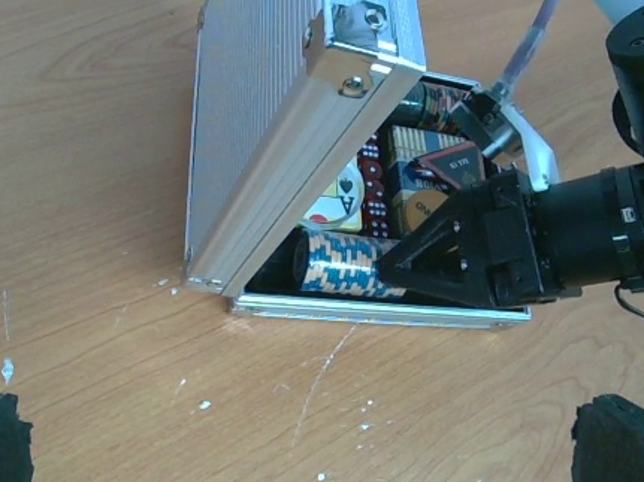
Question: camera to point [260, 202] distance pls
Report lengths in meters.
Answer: 0.231 meters

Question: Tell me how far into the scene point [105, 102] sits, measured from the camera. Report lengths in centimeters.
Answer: 39.6 centimeters

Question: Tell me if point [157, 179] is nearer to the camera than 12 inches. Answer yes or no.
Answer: no

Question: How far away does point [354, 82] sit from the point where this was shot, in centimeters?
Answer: 16.8 centimeters

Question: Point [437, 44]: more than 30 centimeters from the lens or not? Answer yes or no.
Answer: yes

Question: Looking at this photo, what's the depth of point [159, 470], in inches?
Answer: 12.4 inches

